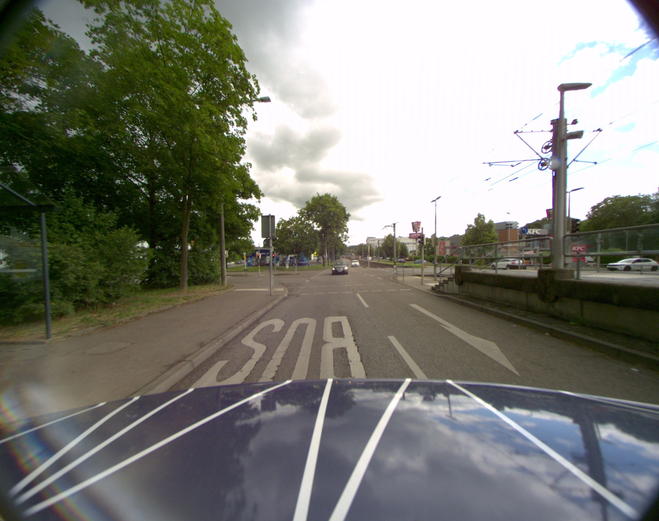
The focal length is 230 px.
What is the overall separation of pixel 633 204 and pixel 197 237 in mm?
104860

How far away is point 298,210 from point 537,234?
51.8 m

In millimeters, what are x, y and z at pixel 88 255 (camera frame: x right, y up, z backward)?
(-6912, 230, -6611)

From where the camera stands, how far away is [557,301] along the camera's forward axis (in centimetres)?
467

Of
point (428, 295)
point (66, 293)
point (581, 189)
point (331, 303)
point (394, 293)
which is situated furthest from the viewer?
point (581, 189)

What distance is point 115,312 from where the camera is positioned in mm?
6809

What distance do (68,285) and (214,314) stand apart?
3.18 m

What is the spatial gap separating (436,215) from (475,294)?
8.53 meters

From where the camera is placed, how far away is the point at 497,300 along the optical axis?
6464 mm

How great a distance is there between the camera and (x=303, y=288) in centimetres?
1476

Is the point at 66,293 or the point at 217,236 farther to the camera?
the point at 217,236

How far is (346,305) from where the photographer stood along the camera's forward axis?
28.0ft

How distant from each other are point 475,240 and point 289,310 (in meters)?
42.9

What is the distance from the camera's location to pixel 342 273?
27169 millimetres

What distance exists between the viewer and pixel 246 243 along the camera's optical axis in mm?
44319

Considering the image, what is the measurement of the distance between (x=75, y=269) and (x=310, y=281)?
1467 centimetres

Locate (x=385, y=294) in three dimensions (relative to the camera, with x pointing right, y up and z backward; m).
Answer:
(2.48, -1.45, -10.53)

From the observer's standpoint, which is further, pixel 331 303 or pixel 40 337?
pixel 331 303

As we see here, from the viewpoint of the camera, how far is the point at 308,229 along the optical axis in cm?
4006

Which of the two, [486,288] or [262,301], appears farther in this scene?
[262,301]

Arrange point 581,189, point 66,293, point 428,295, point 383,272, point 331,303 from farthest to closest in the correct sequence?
point 383,272 → point 581,189 → point 428,295 → point 331,303 → point 66,293

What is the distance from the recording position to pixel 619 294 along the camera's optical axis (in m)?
3.62

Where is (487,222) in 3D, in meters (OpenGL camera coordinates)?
(26.72, 6.82, -39.40)
